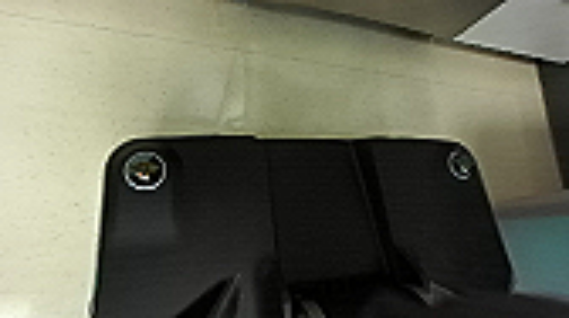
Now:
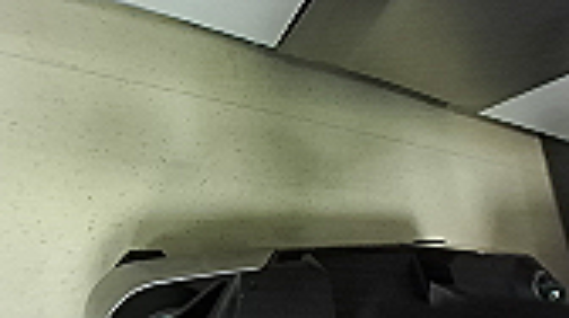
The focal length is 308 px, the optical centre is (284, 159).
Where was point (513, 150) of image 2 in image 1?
[503, 77]
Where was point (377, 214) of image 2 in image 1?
[352, 135]
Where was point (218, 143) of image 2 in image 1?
[208, 79]
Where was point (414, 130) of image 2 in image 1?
[393, 62]
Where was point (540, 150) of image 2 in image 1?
[536, 78]
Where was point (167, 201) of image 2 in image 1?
[170, 124]
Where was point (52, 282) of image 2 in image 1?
[92, 178]
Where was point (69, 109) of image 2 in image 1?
[92, 58]
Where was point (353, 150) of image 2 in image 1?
[330, 81]
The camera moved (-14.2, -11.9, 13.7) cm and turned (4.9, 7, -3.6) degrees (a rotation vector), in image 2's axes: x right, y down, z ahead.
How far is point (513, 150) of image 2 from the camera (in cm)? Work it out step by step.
Same point in image 1: (503, 77)
Lens distortion: small
With the camera's turn undone = (503, 77) rotated by (-4.9, -7, 3.6) degrees = (451, 121)
Parallax in x = 451 - 513 = -62 px
Pixels from centre = 451 - 284 = 167 px
Depth = (focal length · move right - pixels from centre · move ahead) / parallax = (308 · (-14.2) - 167 · 13.7) / (-62) = (-4373.6 - 2287.9) / (-62) = -6661.5 / (-62) = 107.4 cm
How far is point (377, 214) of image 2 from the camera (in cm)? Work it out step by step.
Same point in image 1: (352, 135)
Lens distortion: small
With the camera's turn undone = (352, 135) rotated by (-4.9, -7, 3.6) degrees = (314, 165)
Parallax in x = 314 - 377 = -63 px
Pixels from centre = 314 - 284 = 30 px
Depth = (focal length · move right - pixels from centre · move ahead) / parallax = (308 · (-14.2) - 30 · 13.7) / (-63) = (-4373.6 - 411) / (-63) = -4784.6 / (-63) = 75.9 cm
